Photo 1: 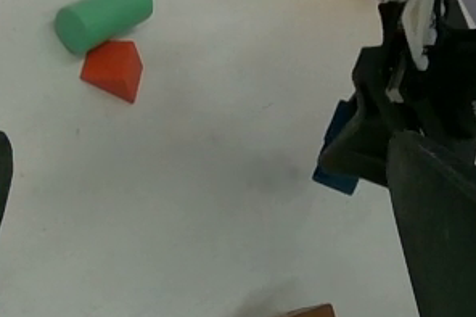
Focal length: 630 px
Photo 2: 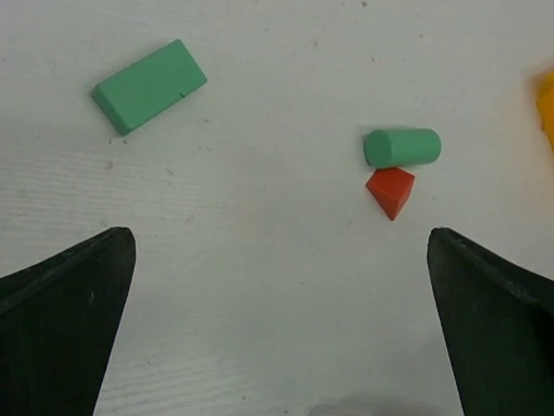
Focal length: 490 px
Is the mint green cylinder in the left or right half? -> Right.
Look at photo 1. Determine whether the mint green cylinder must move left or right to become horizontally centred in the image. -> Right.
